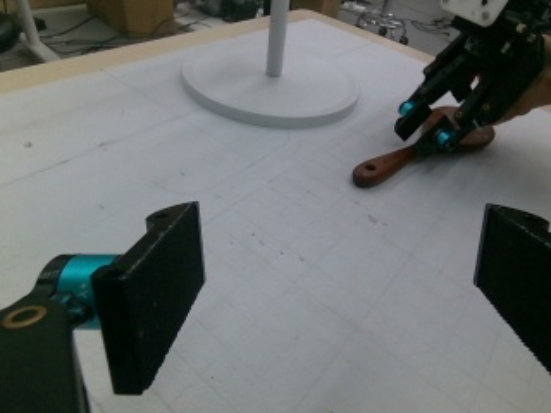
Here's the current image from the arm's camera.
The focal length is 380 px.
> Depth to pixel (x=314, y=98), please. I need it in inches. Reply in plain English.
Along the camera's viewing axis, pixel (x=314, y=98) is 16 inches out.
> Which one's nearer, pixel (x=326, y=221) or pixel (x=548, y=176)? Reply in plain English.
For pixel (x=326, y=221) versus pixel (x=548, y=176), closer to the camera is pixel (x=326, y=221).
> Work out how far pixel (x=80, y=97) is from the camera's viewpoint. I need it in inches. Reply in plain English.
The camera is separated from pixel (x=80, y=97) by 15 inches.
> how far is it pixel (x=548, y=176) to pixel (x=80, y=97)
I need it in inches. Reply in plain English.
As the crow flies, pixel (x=548, y=176) to pixel (x=80, y=97) is 19 inches.
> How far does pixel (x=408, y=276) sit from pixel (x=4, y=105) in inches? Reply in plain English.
Between pixel (x=4, y=105) and pixel (x=408, y=276), the distance is 15 inches.
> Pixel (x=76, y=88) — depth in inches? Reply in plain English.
In this image, the depth of pixel (x=76, y=88) is roughly 15 inches.
